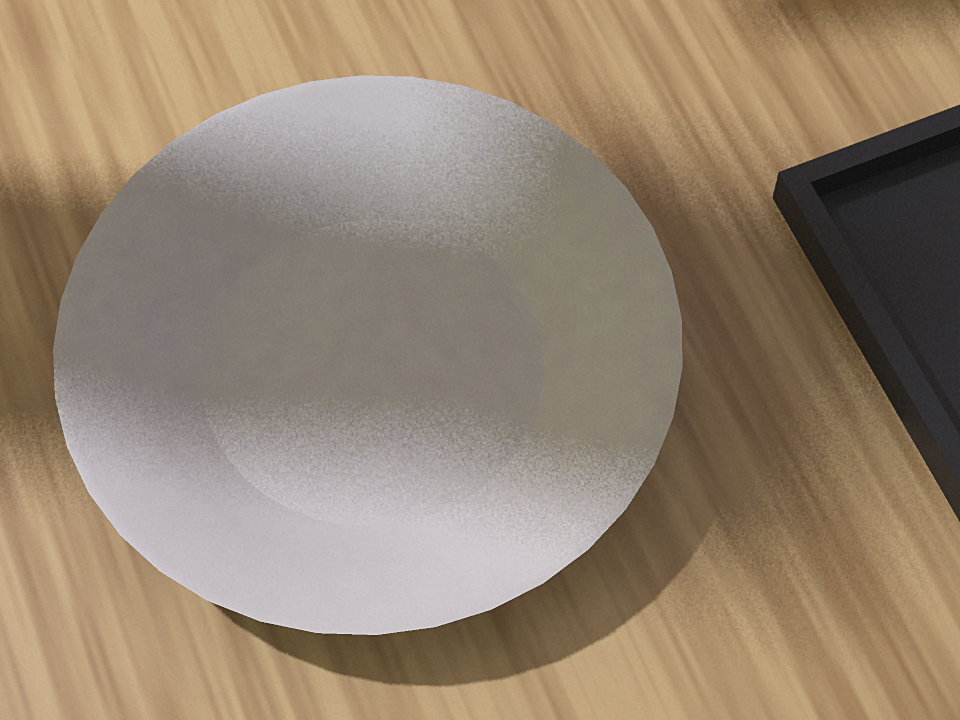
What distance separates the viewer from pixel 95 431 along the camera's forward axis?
0.48 metres

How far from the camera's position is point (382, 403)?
1.656 feet

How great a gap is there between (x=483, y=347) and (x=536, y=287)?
0.075 feet

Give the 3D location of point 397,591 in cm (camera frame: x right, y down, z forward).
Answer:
(-2.0, 5.7, 46.7)

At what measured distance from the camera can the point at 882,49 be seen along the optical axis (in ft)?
1.84

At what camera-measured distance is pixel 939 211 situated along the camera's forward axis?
53.2cm

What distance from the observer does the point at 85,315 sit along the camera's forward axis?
0.50m

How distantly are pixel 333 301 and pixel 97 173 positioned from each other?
8.3cm

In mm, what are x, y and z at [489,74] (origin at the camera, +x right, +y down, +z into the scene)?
(3, -84, 558)

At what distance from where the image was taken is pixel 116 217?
0.51 meters

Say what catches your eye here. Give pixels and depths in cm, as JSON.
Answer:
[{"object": "plate", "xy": [367, 355], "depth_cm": 51.1}]

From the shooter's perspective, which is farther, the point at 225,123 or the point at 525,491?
the point at 225,123

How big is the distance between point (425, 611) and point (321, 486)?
0.05 m

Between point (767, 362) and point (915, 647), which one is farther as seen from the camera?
point (767, 362)

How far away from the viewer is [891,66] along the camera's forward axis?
0.56 metres

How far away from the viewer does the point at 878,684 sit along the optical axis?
0.47 metres

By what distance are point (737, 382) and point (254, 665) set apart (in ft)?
0.49
